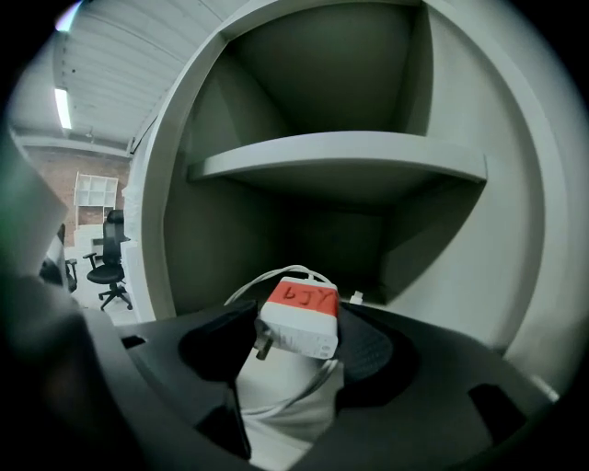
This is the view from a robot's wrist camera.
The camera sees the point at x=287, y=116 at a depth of 12.4 inches.
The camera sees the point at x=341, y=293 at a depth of 11.4 inches.
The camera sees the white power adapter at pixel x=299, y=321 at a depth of 3.1 inches.
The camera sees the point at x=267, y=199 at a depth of 12.7 inches.
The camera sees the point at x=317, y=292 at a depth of 4.0 inches.
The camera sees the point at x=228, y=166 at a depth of 4.6 inches.
